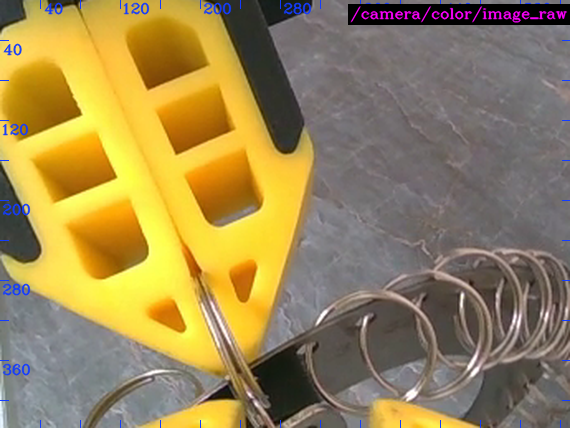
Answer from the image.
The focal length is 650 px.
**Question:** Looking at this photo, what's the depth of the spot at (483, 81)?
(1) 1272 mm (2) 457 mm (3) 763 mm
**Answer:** 2

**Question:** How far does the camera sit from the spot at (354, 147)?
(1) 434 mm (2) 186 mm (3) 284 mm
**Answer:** 1

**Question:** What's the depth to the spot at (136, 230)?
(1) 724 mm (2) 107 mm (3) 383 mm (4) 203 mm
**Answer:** 2

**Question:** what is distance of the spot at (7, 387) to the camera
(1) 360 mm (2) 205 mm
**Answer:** 1

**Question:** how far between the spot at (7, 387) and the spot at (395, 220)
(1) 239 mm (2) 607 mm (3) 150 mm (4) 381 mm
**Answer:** 1

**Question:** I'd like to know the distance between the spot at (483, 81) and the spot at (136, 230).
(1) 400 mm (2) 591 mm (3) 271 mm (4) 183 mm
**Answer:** 1

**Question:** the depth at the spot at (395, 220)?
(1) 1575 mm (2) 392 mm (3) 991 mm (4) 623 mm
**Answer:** 2

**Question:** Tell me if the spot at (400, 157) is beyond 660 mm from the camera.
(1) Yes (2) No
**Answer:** 2

